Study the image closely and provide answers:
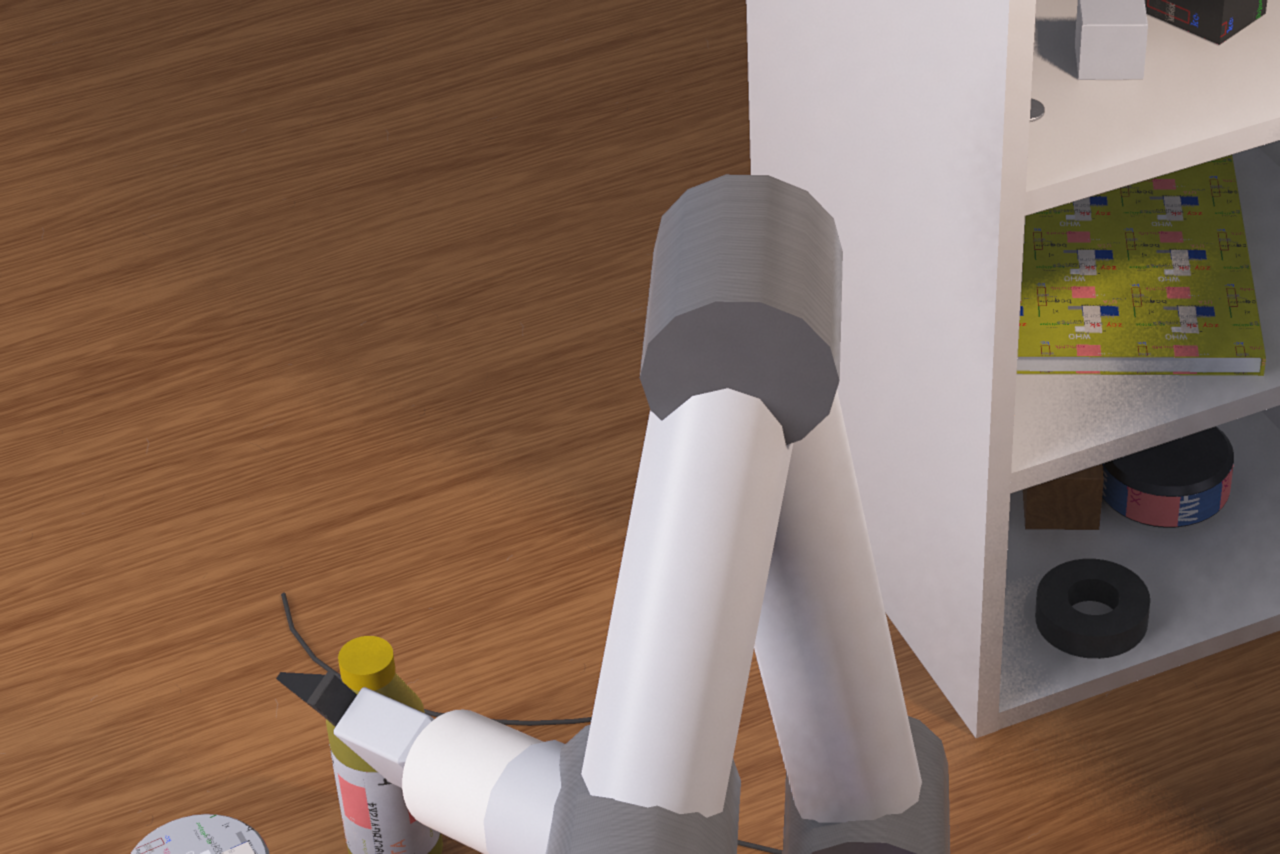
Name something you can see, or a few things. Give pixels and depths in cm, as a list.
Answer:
- book (1142, 281): 162.4 cm

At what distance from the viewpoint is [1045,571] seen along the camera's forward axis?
173.3 cm

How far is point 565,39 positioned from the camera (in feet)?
7.428

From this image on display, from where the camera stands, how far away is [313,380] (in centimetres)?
193.8

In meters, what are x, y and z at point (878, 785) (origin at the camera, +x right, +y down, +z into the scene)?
(0.119, 0.179, 1.377)

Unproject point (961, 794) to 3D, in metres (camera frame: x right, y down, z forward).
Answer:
(0.188, 0.215, 1.614)

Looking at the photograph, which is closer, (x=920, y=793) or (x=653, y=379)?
(x=653, y=379)

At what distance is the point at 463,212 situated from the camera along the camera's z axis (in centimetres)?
208.4

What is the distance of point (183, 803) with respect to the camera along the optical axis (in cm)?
163.7

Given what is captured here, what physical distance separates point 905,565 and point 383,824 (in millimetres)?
358

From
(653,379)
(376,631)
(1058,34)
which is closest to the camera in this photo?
(653,379)

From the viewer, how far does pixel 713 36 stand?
225.7 cm

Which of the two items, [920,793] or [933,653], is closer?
[920,793]

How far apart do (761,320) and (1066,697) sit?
570 millimetres

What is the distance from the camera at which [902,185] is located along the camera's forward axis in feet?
4.948

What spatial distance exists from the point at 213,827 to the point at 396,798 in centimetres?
12.7

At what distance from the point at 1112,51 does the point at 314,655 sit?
625 millimetres

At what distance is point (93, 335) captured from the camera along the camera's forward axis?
78.33 inches
